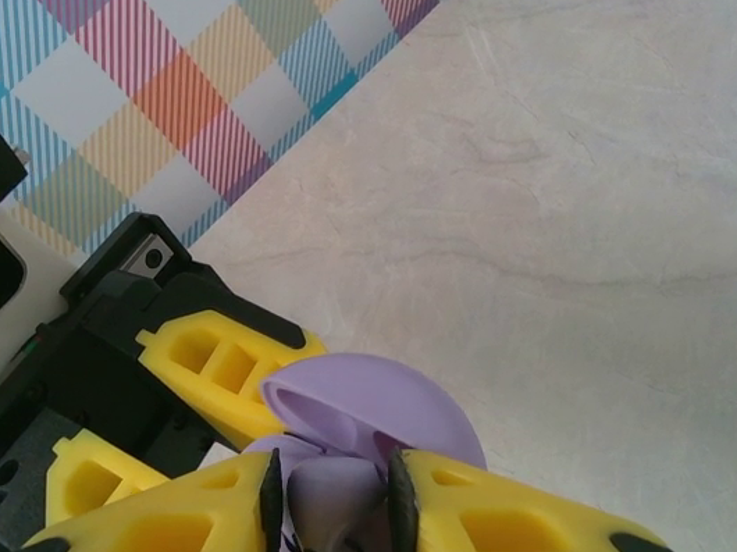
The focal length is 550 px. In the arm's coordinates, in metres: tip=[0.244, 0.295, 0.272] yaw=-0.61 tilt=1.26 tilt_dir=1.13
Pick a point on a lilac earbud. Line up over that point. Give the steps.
Lilac earbud: at (330, 519)
Going straight down, the gripper lands at: (339, 482)
Gap right in the picture ~ -0.002 m
Gap up in the picture ~ -0.005 m
Picture right, in the arm's axes = (cos(yaw), sin(yaw)) = (cos(-0.61), sin(-0.61)) = (0.820, -0.573)
Picture up, in the arm's axes = (-sin(yaw), cos(yaw)) = (0.573, 0.820)
Move = gap right * picture right + gap up * picture up = -0.002 * (0.820, -0.573) + (-0.005) * (0.573, 0.820) = (-0.005, -0.003) m
Goal = tip + move = (0.244, 0.295) + (-0.005, -0.003) = (0.239, 0.292) m
Distance to move = sqrt((-0.005)**2 + (-0.003)**2) = 0.006 m
Already lined up (within 0.02 m)? 0.006 < 0.02, so yes
